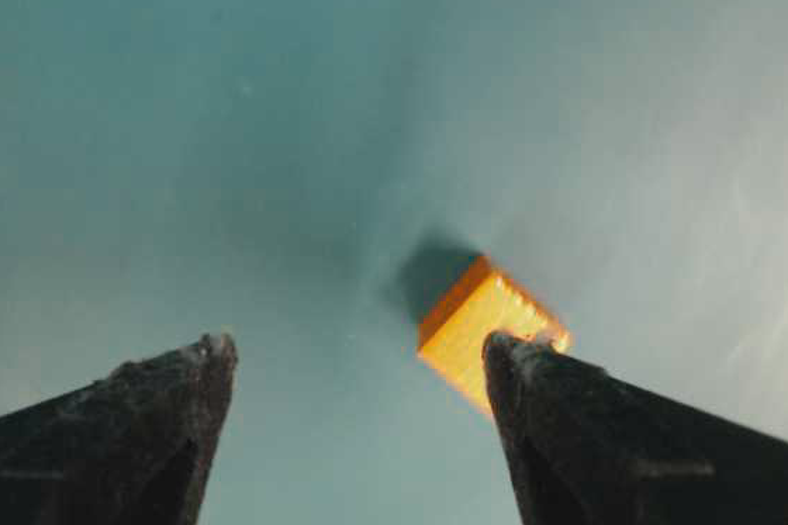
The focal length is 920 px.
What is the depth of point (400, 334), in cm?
23.9
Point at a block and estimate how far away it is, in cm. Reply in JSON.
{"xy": [477, 320], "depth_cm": 21.2}
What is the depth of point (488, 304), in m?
0.21
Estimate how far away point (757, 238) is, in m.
0.22
